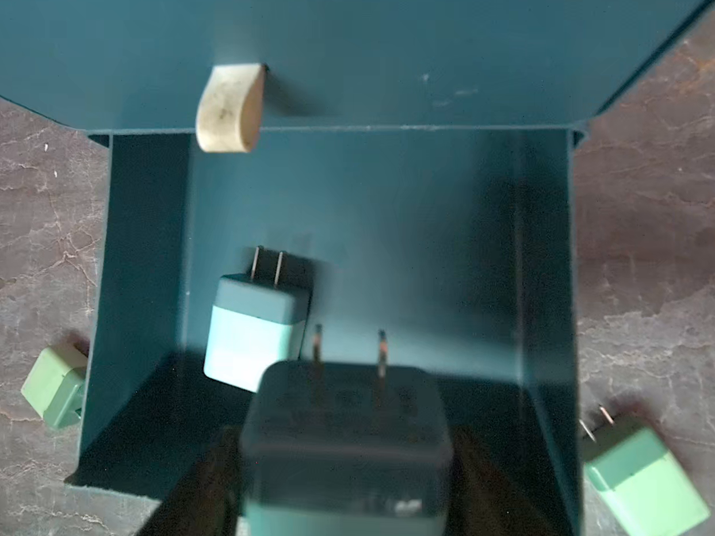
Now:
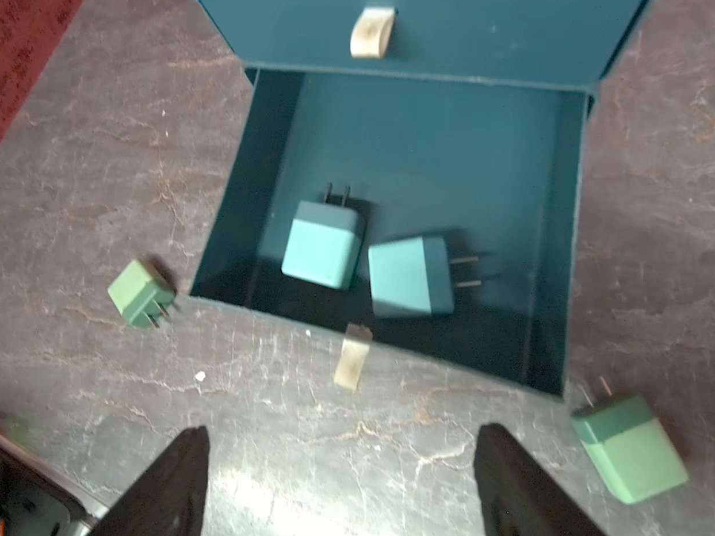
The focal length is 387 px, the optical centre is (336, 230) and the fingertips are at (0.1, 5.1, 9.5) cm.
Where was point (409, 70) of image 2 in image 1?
[313, 124]
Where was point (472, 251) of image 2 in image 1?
[441, 314]
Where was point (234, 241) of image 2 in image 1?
[139, 346]
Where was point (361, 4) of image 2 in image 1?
[207, 60]
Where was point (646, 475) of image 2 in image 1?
[665, 517]
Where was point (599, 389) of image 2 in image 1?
[597, 416]
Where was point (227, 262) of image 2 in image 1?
[134, 382]
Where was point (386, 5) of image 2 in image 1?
[246, 60]
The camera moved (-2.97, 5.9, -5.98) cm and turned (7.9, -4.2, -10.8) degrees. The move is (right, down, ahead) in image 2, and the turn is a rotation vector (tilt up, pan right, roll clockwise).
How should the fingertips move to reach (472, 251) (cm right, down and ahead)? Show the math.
Match in image 1: (441, 314)
Lens distortion: small
Corrected for the turn = (441, 314) rotated by (-7.9, 4.2, 10.8) degrees = (453, 397)
Disparity in y = 397 - 251 = 146 px
Pixels from centre = 397 - 230 = 167 px
Depth = (focal length * move down - pixels from centre * move ahead) / disparity = (387 * 5.9 - 167 * (-5.98)) / 146 = (2283.3 - (-998.66)) / 146 = 3281.96 / 146 = 22.5 cm
Right of the camera = (x - centre x) * depth / focal length = (472 - 336) * 22.5 / 387 = 7.9 cm
Down from the camera = (y - centre y) * depth / focal length = (251 - 230) * 22.5 / 387 = 1.2 cm
From the fingertips = (right, down, depth) - fingertips = (7.9, 1.2, 22.5) - (0.1, 5.1, 9.5) = (7.8, -3.9, 13.0) cm
Would closing now pinch that exact spot? no
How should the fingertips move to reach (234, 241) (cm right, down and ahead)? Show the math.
Match in image 1: (139, 346)
Lens distortion: small
Corrected for the turn = (139, 346) rotated by (-7.9, 4.2, 10.8) degrees = (142, 364)
Disparity in y = 364 - 241 = 123 px
Pixels from centre = 364 - 230 = 134 px
Depth = (focal length * move down - pixels from centre * move ahead) / disparity = (387 * 5.9 - 134 * (-5.98)) / 123 = (2283.3 - (-801.32)) / 123 = 3084.62 / 123 = 25.1 cm
Right of the camera = (x - centre x) * depth / focal length = (234 - 336) * 25.1 / 387 = -6.6 cm
Down from the camera = (y - centre y) * depth / focal length = (241 - 230) * 25.1 / 387 = 0.7 cm
From the fingertips = (right, down, depth) - fingertips = (-6.6, 0.7, 25.1) - (0.1, 5.1, 9.5) = (-6.7, -4.4, 15.6) cm
Would closing now pinch that exact spot? no
